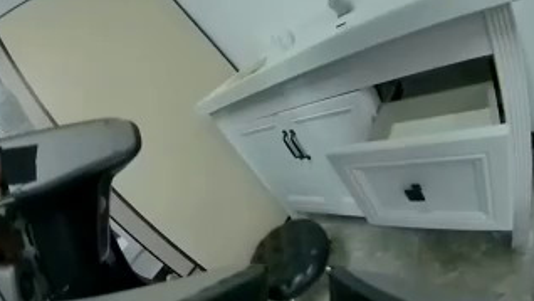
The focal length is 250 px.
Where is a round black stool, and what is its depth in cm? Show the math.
Location: (289, 254)
Endpoints: (275, 300), (307, 218)
Size in pixels = sqrt((307 - 275)^2 + (300 - 218)^2) = 88 px
Physical size ≈ 31.9 cm
Distance = focal length * physical size / size in pixels = 250 * 31.9 / 88 = 90.6 cm
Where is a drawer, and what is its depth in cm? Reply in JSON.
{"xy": [424, 185], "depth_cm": 38.2}
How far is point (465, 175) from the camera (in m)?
0.328
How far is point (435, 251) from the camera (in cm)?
80.6
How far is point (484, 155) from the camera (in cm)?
29.1
